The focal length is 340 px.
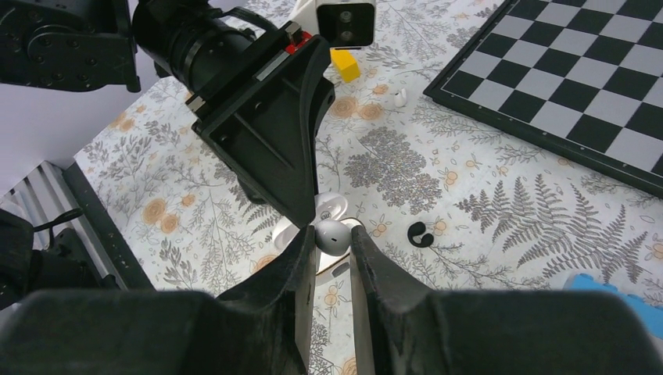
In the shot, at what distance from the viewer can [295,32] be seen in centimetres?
21.5

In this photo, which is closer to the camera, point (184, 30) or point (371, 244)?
point (371, 244)

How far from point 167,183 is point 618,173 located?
0.539 metres

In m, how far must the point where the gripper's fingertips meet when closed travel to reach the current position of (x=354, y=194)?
0.247

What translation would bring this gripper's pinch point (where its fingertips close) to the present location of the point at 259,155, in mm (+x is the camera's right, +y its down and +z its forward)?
(-45, -40, 57)

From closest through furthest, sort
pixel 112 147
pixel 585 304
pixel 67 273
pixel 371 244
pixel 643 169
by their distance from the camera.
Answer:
pixel 585 304 → pixel 371 244 → pixel 643 169 → pixel 67 273 → pixel 112 147

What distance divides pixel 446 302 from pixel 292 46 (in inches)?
8.71

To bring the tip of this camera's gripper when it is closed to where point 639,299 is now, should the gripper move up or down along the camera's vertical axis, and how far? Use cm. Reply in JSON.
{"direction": "down", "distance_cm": 6.1}

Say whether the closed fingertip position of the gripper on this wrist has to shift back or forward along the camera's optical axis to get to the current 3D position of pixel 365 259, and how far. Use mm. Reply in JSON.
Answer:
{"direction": "back", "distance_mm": 50}

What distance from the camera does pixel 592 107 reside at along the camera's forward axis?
0.337 m

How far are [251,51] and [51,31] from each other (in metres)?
0.118

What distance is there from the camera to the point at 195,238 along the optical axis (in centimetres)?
43.2

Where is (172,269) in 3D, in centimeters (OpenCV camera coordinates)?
(-20.3, 9.8, 42.0)

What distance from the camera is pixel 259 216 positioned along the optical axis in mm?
418

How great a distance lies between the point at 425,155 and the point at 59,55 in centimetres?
33.5

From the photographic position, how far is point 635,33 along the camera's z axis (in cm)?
36.1

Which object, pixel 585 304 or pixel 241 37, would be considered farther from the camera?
pixel 241 37

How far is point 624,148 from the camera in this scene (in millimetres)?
309

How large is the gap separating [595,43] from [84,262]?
0.687 m

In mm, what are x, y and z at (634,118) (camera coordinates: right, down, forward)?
(286, -70, 319)

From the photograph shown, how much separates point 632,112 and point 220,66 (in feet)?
1.233

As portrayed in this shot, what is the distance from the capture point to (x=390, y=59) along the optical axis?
48.1 cm

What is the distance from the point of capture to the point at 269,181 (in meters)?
0.203

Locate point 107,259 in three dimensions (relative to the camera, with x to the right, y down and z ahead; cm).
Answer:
(-31.5, 9.5, 46.5)

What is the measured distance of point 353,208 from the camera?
38.6 centimetres

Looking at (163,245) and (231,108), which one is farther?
(163,245)

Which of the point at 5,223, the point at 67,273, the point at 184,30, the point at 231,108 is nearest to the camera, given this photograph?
the point at 231,108
